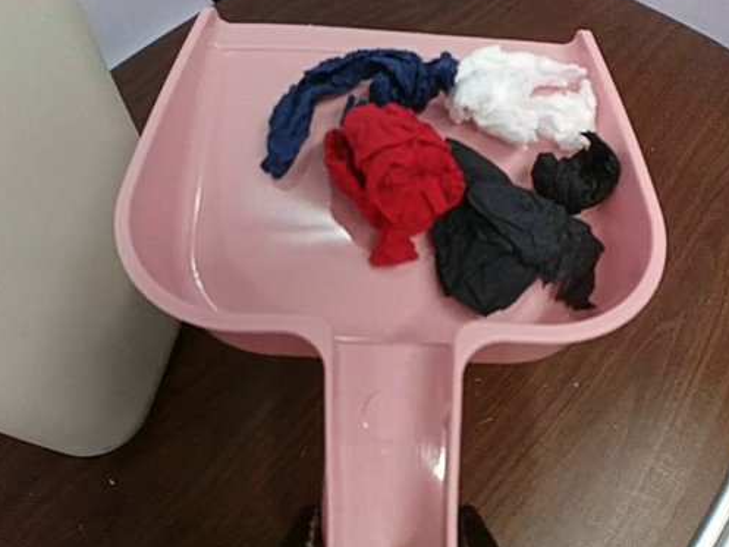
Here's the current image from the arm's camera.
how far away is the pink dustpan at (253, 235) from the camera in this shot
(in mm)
About 138 mm.
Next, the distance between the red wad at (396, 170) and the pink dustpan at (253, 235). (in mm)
About 45 mm.
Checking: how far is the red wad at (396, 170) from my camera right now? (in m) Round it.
About 0.12 m.
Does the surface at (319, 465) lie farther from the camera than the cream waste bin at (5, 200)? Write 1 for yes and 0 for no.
1
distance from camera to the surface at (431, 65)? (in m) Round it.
About 0.14 m.
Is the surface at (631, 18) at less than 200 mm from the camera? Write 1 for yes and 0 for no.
0
